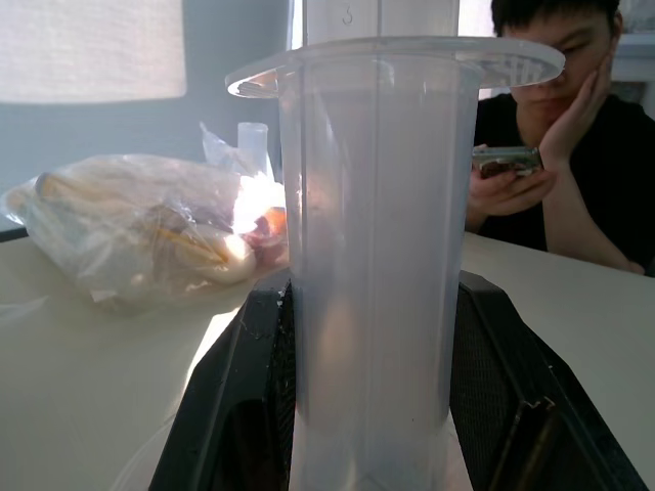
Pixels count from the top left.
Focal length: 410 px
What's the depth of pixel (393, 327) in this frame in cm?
Looks like 8 cm.
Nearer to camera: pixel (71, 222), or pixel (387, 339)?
Should be pixel (387, 339).
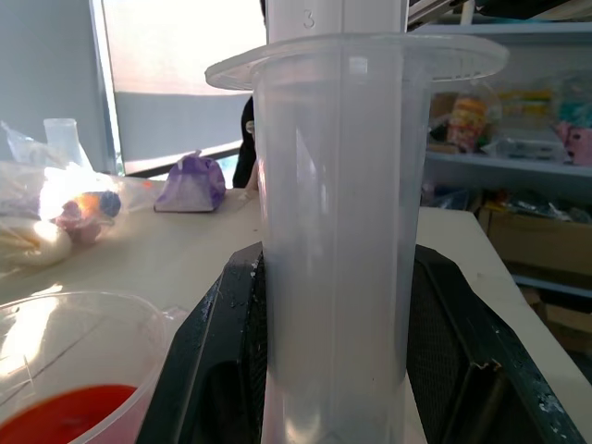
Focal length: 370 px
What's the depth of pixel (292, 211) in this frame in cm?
Looks like 7 cm.
